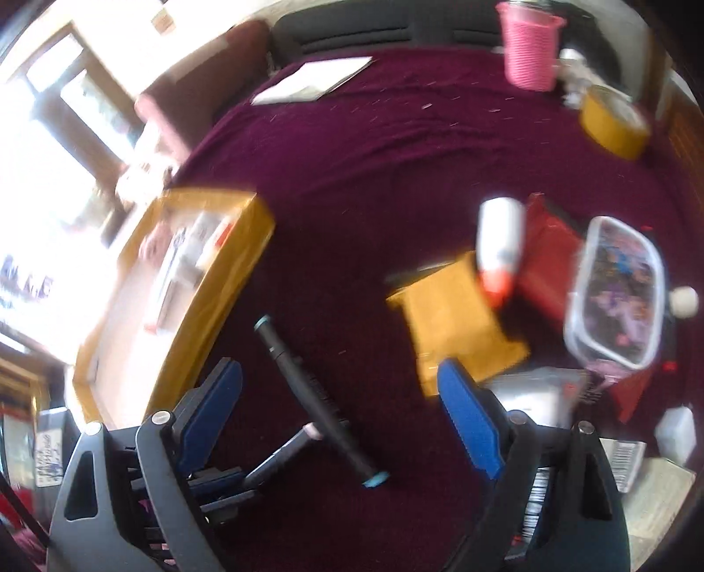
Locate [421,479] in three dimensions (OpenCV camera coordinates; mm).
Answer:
(48, 111, 124)

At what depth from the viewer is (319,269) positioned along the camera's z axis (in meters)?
0.207

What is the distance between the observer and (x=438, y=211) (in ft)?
0.642

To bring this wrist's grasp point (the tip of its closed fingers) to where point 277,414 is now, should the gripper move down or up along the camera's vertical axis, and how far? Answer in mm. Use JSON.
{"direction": "down", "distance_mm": 49}

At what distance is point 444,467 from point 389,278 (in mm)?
130

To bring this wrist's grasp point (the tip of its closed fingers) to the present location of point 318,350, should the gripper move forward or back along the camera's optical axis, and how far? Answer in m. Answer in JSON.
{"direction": "forward", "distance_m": 0.051}

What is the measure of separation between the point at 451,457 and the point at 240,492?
14.0 centimetres

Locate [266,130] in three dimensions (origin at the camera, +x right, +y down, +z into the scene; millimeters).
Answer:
(-109, -238, 346)

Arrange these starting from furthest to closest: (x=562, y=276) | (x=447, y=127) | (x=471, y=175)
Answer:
(x=447, y=127) > (x=471, y=175) > (x=562, y=276)

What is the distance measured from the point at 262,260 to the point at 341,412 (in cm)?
14.3

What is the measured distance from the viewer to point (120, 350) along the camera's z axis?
0.830 ft

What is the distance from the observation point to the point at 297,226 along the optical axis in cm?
23.5

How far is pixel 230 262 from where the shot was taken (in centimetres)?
21.1

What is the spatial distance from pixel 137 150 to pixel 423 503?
2.959 meters

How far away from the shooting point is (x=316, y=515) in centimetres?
13.0

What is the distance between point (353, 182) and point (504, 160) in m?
0.147

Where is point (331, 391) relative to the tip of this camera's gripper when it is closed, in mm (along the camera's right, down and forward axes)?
(-6, 29, 36)

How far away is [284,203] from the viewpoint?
25.4 cm

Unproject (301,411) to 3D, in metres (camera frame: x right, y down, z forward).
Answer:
(-0.025, 0.080, 0.165)

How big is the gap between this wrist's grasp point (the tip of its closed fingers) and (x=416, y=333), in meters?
0.046

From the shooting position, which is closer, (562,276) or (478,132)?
(562,276)

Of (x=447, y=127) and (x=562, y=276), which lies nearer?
(x=562, y=276)

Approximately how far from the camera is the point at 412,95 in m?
0.280

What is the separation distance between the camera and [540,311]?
0.140 metres

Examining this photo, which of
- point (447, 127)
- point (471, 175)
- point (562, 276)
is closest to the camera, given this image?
point (562, 276)

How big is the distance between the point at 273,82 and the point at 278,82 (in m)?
0.021

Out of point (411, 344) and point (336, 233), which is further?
point (336, 233)
